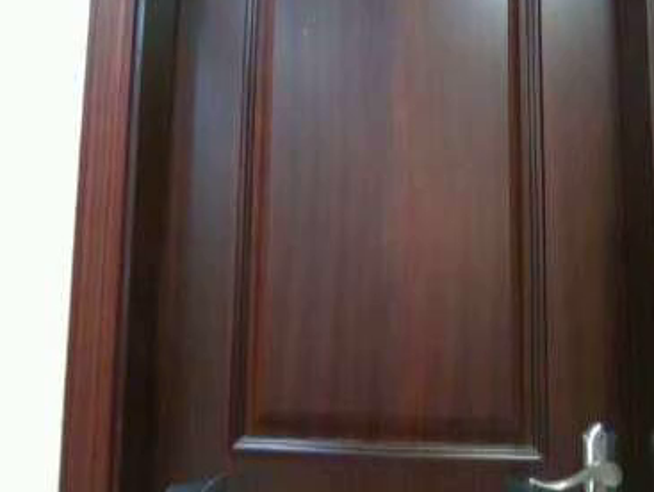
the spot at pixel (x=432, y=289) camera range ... 83.8 cm
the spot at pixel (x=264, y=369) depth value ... 85.1 cm
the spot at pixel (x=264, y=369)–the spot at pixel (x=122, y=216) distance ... 25.7 cm
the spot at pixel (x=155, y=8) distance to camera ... 89.5 cm
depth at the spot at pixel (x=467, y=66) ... 88.8 cm
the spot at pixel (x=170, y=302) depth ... 88.4 cm
